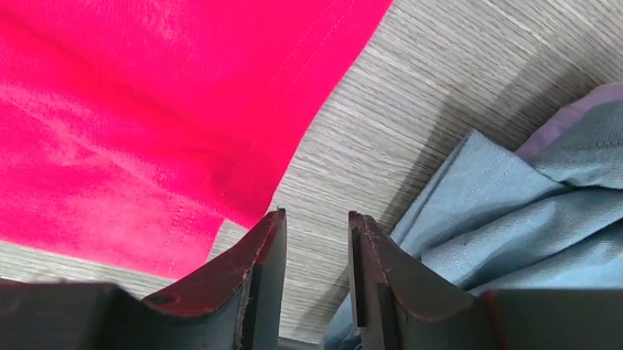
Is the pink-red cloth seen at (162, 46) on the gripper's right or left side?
left
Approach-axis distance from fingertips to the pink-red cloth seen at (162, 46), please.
roughly 0.043 meters
